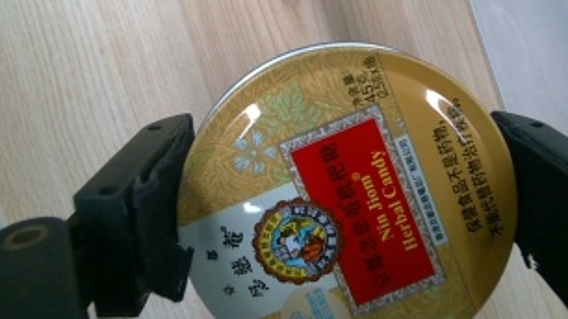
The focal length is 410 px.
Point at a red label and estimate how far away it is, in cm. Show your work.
Location: (346, 167)
Edge pixels: (332, 136), (396, 288)
Apparent size = √((396 − 332)² + (288 − 136)²) = 165 px
True size ≈ 3.1 cm
Depth = focal length × true size / apparent size = 410 × 3.1 / 165 = 7.7 cm
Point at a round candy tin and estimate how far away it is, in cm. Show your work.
Location: (348, 204)
Edge pixels: (182, 185), (513, 185)
Apparent size = 513 − 182 = 331 px
True size ≈ 6.0 cm
Depth = focal length × true size / apparent size = 410 × 6.0 / 331 = 7.4 cm
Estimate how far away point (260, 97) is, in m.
0.07
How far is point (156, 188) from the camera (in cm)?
7.0
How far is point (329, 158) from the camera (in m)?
0.07
